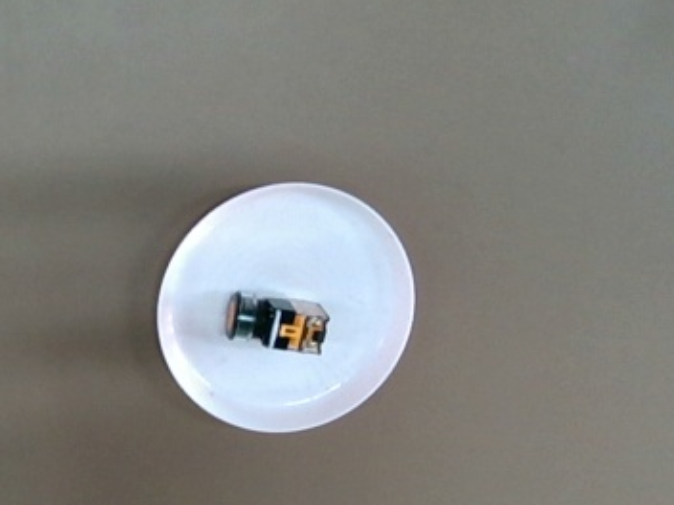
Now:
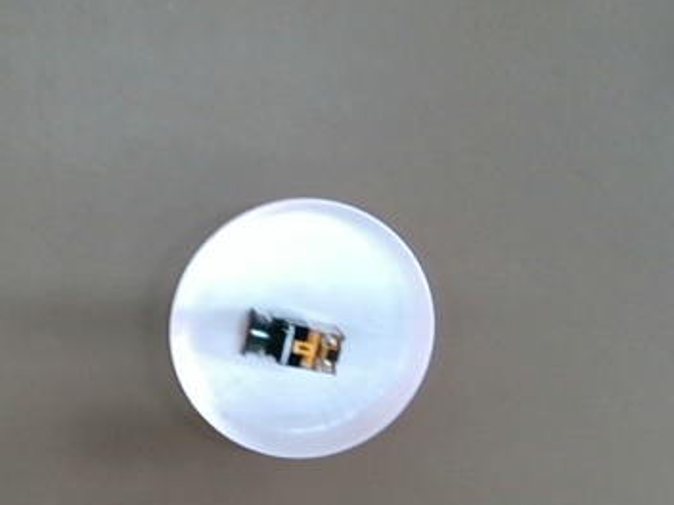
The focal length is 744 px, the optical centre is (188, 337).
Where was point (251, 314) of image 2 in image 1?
[237, 299]
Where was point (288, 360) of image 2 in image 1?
[275, 344]
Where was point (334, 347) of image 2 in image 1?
[319, 328]
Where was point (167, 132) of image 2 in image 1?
[146, 117]
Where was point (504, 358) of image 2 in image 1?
[480, 326]
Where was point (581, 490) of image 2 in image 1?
[548, 443]
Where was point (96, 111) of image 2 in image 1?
[71, 97]
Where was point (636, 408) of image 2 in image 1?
[601, 366]
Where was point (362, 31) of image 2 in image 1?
[344, 5]
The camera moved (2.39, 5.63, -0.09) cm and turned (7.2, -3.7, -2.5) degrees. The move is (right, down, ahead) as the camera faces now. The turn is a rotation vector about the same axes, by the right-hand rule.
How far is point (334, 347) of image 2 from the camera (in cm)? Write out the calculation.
Same point in image 1: (319, 328)
Lens distortion: small
Corrected for the turn = (319, 328) rotated by (-7.2, 3.7, 2.5) degrees = (369, 429)
Parallax in y = 429 − 347 = 82 px
Pixels from centre = 429 − 337 = 92 px
Depth = (focal length × move down − pixels from centre × move ahead) / parallax = (744 × 5.63 − 92 × (-0.09)) / 82 = (4188.72 − (-8.28)) / 82 = 4197 / 82 = 51.2 cm
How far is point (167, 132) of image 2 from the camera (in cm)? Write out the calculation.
Same point in image 1: (146, 117)
Lens distortion: small
Corrected for the turn = (146, 117) rotated by (-7.2, 3.7, 2.5) degrees = (202, 215)
Parallax in y = 215 − 132 = 83 px
Pixels from centre = 215 − 337 = -122 px
Depth = (focal length × move down − pixels from centre × move ahead) / parallax = (744 × 5.63 − (-122) × (-0.09)) / 83 = (4188.72 − 10.98) / 83 = 4177.74 / 83 = 50.3 cm
